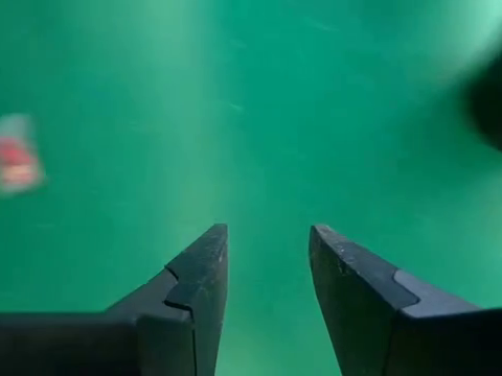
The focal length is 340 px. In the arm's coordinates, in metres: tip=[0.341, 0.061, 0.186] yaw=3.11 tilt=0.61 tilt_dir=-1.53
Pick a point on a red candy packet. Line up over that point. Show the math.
Red candy packet: pixel (10, 151)
Going straight down, the gripper lands at: (269, 261)
Offset right in the image ≈ -0.237 m
Offset up in the image ≈ 0.100 m
Image right, in the arm's axes = (cos(yaw), sin(yaw)) = (cos(3.11), sin(3.11)) = (-1.000, 0.032)
Image up, in the arm's axes = (-sin(yaw), cos(yaw)) = (-0.032, -1.000)
Move = offset right × image right + offset up × image up = -0.237 × (-1.000, 0.032) + 0.100 × (-0.032, -1.000) = (0.234, -0.108) m
New position = tip + move = (0.341, 0.061) + (0.234, -0.108) = (0.575, -0.047) m
Distance to move = √(0.234² + (-0.108)²) = 0.258 m
Lined up already (within 0.02 m)? 0.258 ≥ 0.02, so no
